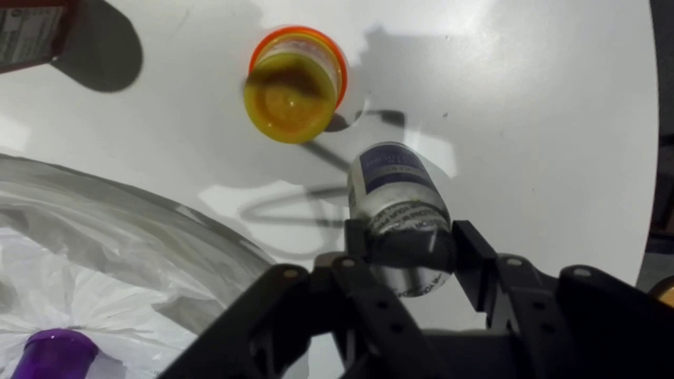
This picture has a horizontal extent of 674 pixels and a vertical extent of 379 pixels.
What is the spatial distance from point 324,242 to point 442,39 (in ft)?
0.469

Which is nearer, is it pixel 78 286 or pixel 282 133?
pixel 282 133

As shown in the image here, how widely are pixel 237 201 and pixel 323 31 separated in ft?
0.378

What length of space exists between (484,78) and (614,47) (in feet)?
0.220

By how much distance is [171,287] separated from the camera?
0.207 meters

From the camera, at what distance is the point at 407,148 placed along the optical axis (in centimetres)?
21.6

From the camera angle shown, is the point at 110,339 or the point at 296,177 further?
the point at 110,339

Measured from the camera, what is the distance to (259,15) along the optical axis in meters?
0.195

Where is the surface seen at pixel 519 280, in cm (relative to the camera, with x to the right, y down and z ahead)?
(5.4, 2.6, 11.5)

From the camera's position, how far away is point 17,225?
18.5cm

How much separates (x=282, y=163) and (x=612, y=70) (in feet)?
0.621

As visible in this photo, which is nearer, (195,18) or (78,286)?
(195,18)

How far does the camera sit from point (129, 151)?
0.228 m

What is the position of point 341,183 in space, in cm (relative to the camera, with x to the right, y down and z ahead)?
(0.2, -0.5, 24.0)

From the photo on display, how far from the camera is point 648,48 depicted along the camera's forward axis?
20.2 centimetres

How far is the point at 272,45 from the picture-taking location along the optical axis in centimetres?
18.1

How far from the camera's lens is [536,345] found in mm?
81

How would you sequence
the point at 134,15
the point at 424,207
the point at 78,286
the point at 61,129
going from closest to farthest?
the point at 424,207 < the point at 134,15 < the point at 61,129 < the point at 78,286

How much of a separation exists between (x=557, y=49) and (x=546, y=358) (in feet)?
0.596

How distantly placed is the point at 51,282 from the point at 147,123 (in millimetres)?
140

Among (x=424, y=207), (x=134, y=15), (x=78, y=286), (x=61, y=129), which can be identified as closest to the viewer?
(x=424, y=207)

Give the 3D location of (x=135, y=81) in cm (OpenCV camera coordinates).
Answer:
(-11.0, -6.0, 21.0)

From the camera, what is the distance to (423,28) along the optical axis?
0.198m
